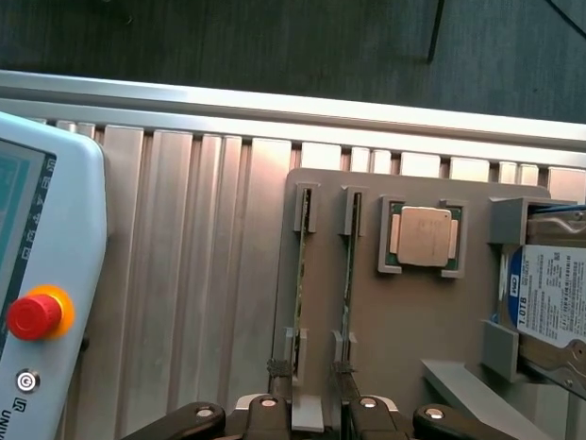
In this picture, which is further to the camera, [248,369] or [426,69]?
[426,69]

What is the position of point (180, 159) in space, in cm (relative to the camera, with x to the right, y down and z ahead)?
(-8.9, -4.8, 29.7)

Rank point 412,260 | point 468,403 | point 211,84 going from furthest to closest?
point 211,84
point 412,260
point 468,403

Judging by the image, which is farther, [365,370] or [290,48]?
[290,48]

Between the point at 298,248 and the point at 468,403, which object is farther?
the point at 298,248

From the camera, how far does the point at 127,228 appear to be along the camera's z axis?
294mm

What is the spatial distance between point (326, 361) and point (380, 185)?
0.142m

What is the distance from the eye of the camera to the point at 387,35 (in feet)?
3.839

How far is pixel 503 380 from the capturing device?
11.14 inches

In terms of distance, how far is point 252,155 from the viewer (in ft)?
0.974

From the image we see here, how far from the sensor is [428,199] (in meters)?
0.288

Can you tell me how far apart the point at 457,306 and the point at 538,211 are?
0.295 ft

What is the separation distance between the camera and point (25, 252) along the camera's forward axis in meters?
0.258

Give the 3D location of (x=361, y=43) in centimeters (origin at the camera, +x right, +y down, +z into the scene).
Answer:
(21.6, -55.1, 116.6)

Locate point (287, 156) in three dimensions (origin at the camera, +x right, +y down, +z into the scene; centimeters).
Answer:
(-0.5, -5.1, 29.7)

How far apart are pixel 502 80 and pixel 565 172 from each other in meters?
1.060

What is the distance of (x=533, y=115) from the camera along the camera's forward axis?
1168 mm

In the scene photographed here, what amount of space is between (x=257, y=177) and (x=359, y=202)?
0.085 metres

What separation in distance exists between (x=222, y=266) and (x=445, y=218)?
17.4cm

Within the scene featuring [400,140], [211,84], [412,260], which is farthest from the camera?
[211,84]

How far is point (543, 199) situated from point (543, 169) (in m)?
0.066

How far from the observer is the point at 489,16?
1.184 meters

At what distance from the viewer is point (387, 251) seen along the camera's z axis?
0.908ft
